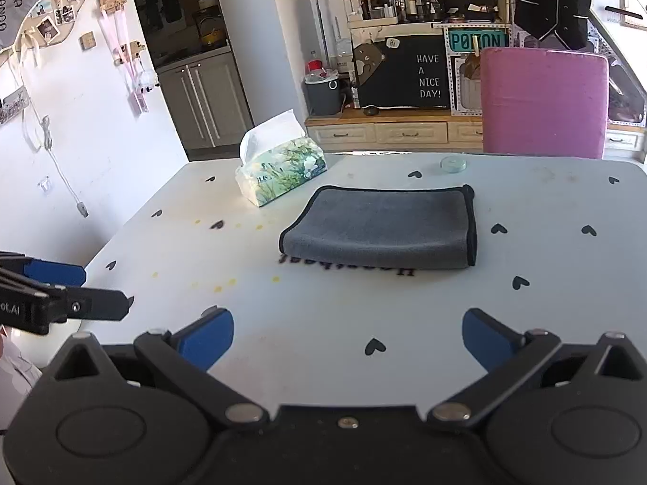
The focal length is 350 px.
Could you tell me the width of the tissue pack, in m? Tell me briefly.
=> 0.177 meters
Next: the tissue pack or the grey towel, which is closer to the camera? Tell me briefly.
=> the grey towel
Depth estimate for the pink cushion, please. Report lengths in m. Tell me briefly.
=> Maybe 1.607 meters.
